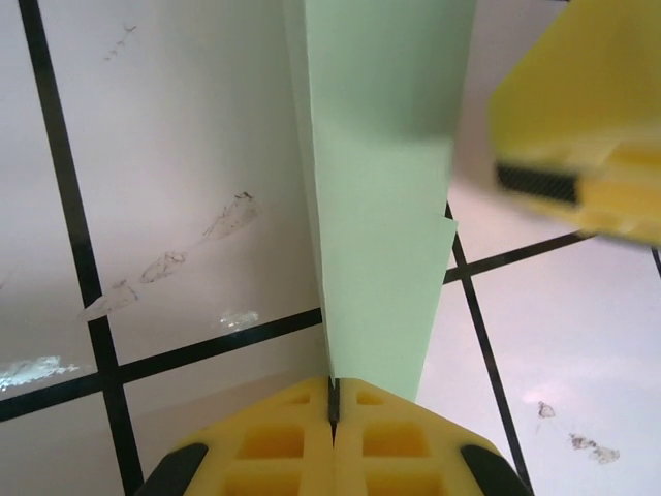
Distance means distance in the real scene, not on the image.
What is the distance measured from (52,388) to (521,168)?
12.7cm

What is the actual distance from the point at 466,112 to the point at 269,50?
0.229 feet

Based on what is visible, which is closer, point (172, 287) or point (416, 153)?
point (172, 287)

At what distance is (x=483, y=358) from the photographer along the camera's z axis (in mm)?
124

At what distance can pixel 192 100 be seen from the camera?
10.4 cm

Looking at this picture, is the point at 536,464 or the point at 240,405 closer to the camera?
the point at 240,405

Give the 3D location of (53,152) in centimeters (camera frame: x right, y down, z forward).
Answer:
(-6.1, -2.2, 9.0)

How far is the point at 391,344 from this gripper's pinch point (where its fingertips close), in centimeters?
2.6

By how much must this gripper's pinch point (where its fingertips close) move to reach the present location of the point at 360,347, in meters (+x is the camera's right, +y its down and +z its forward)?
(0.007, -0.009, 0.014)

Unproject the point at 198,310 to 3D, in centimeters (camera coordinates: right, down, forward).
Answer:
(-3.0, 1.4, 9.5)

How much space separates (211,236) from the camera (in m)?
0.10

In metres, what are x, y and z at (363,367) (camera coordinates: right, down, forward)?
(0.009, 0.031, 0.107)

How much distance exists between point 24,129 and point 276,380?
0.262 feet

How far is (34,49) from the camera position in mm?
92

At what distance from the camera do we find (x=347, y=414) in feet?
0.24

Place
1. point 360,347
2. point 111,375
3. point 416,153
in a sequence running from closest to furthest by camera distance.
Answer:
1. point 111,375
2. point 360,347
3. point 416,153

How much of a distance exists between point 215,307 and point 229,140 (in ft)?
0.14

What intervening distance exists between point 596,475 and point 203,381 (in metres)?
0.13

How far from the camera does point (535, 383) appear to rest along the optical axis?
0.13m

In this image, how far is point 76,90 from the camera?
9.4cm

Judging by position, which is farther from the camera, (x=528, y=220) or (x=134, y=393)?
(x=528, y=220)

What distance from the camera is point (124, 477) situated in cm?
8.4

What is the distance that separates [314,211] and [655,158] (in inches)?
2.90

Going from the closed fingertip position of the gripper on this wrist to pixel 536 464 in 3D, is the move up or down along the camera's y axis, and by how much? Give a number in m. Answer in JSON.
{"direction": "down", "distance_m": 0.032}

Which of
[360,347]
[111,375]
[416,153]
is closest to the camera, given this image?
[111,375]

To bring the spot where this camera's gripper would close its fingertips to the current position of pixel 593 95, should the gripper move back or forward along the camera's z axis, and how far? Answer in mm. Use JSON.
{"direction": "back", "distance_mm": 27}

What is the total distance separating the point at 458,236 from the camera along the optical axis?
0.13 metres
